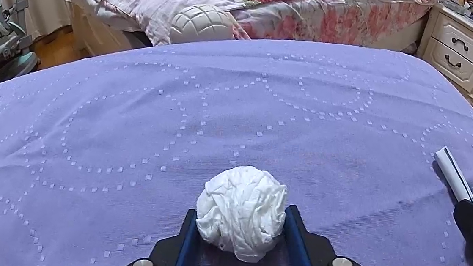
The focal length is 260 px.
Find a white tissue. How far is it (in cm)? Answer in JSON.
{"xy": [241, 204], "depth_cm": 10.3}
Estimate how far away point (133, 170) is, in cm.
15.0
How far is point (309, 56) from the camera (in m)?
0.243
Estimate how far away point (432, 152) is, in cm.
16.4
